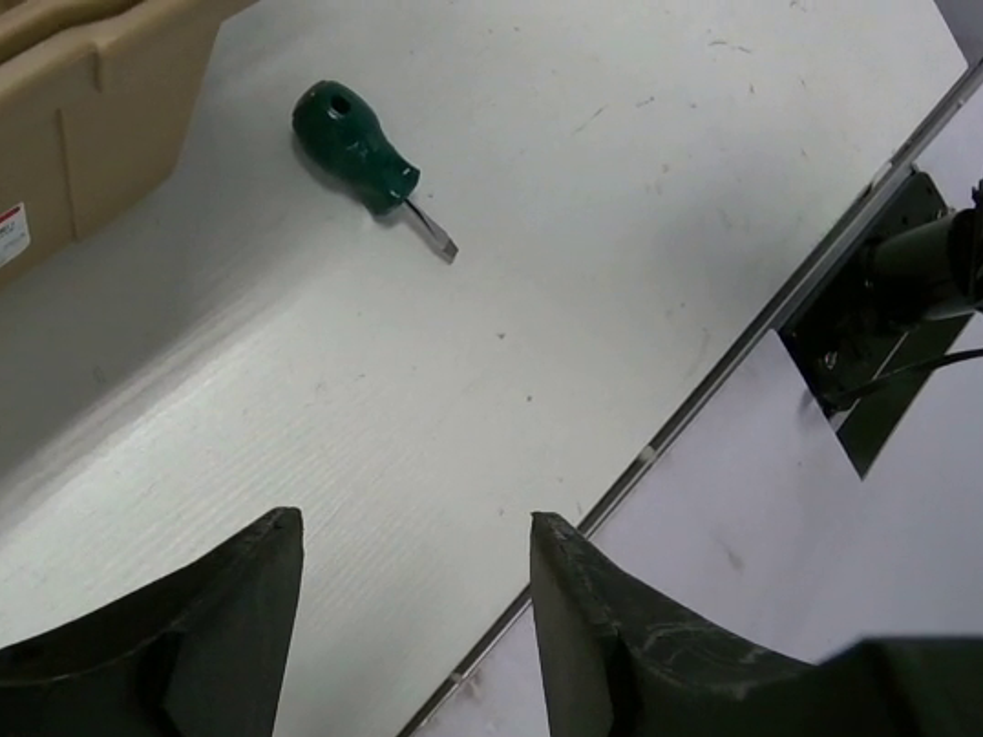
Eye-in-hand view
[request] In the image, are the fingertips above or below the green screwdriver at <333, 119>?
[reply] below
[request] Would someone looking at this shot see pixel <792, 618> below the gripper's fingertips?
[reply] yes
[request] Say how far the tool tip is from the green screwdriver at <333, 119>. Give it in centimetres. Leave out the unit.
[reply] 22.4
